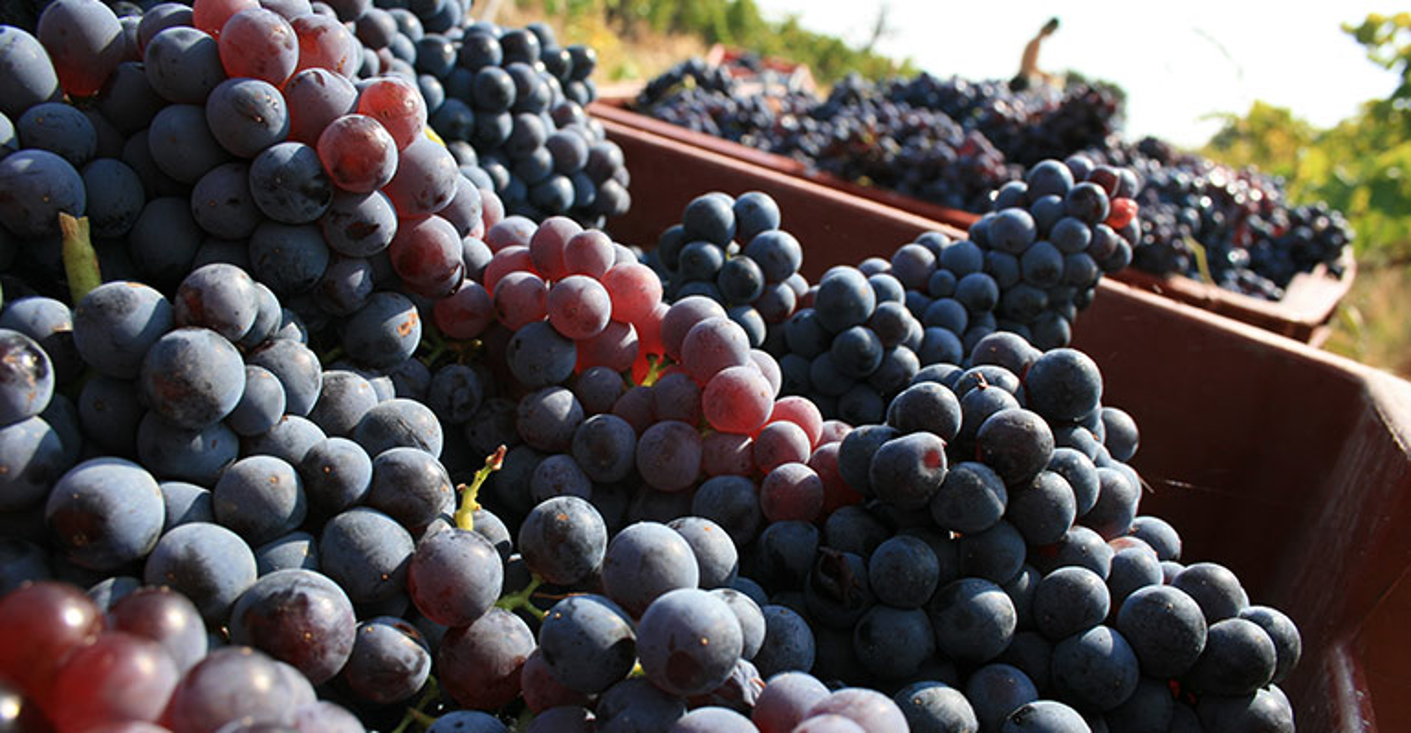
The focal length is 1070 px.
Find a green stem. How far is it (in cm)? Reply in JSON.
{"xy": [77, 257], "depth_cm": 17.3}
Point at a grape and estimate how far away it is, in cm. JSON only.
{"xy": [297, 622], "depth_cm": 15.5}
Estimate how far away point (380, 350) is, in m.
0.20
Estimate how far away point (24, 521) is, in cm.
16.0
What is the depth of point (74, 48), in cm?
18.6
